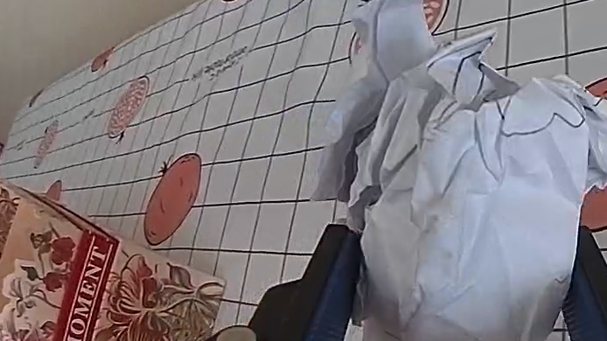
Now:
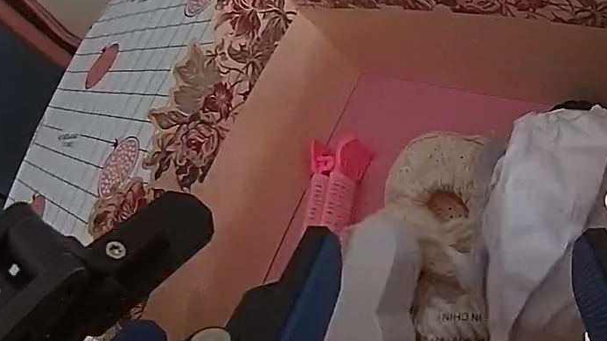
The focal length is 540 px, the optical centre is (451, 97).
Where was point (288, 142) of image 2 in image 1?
hidden
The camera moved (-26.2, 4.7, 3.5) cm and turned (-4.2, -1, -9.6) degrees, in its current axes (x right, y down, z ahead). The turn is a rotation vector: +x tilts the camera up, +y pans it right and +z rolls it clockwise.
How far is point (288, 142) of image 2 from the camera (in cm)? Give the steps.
In image 1: hidden, so can't triangulate
Estimated depth: about 31.0 cm
